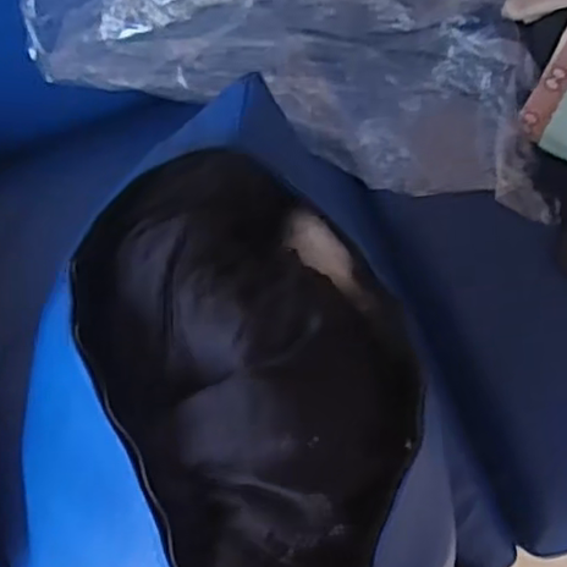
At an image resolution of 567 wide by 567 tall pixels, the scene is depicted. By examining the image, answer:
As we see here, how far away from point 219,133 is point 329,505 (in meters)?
0.299

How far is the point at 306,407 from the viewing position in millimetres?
381

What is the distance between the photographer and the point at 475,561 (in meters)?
0.799

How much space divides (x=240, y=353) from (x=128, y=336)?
2.52 inches

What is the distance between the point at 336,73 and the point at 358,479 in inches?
24.26

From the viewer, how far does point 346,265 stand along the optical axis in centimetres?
47.5

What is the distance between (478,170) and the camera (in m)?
0.869

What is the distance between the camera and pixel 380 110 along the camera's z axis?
2.986 ft

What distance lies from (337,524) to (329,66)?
0.633 meters

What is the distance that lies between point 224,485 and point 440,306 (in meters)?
0.533

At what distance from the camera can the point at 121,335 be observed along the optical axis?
0.422 m

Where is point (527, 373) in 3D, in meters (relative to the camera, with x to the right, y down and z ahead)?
(0.270, 0.100, 0.855)

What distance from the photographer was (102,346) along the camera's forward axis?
424 mm

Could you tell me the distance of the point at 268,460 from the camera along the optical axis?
14.78 inches

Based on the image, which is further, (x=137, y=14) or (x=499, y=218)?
(x=499, y=218)

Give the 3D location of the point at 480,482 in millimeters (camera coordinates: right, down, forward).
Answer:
(213, 214, 820)

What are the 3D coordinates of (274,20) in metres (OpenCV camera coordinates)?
(-0.009, -0.255, 0.806)

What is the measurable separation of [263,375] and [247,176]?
16.2 centimetres

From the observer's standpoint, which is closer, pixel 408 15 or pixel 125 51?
pixel 125 51

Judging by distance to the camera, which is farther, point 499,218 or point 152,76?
point 499,218

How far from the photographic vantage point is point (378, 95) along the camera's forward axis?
3.006ft
